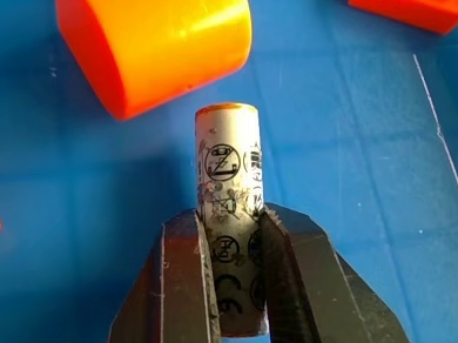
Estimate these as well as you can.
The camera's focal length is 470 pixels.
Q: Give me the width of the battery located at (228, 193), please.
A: 1.1 cm.
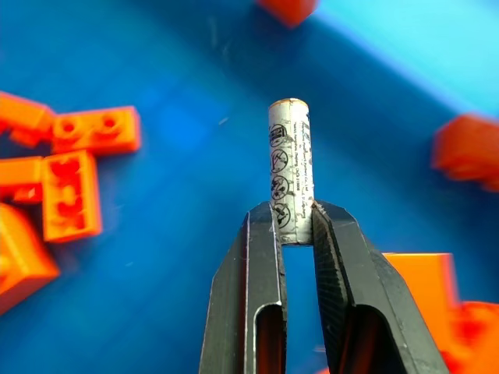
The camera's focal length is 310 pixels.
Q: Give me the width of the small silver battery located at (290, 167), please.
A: 1.4 cm.
